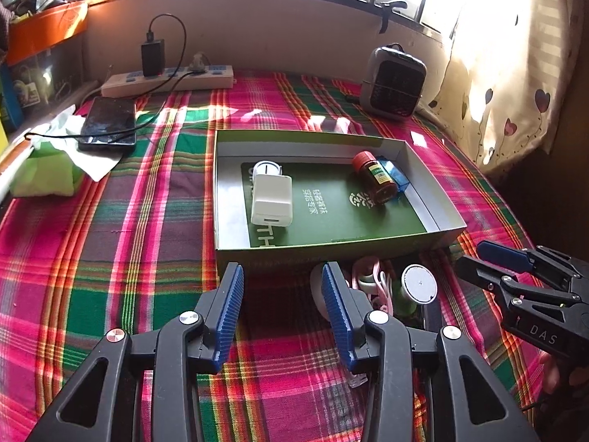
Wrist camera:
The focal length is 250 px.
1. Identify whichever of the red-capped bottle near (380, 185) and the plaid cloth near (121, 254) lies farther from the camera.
In this photo, of the red-capped bottle near (380, 185) and the plaid cloth near (121, 254), the more distant one is the red-capped bottle.
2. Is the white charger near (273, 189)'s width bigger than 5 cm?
Nope.
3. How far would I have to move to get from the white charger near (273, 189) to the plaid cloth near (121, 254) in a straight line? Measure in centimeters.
The distance separating the white charger near (273, 189) and the plaid cloth near (121, 254) is roughly 14.1 cm.
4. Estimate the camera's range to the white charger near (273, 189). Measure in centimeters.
From where the picture was taken, the white charger near (273, 189) is about 21.2 cm away.
